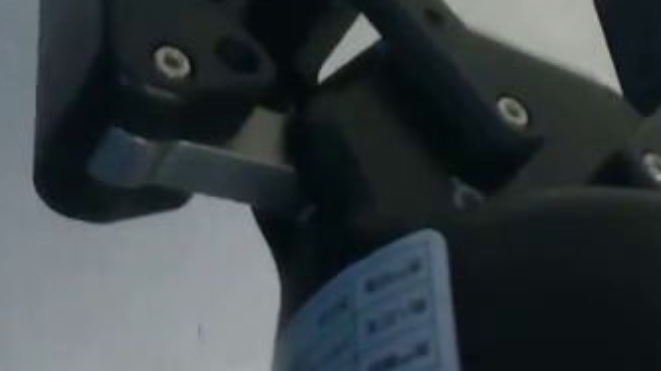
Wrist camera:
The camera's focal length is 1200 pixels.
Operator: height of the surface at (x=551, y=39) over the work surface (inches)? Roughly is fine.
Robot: 0
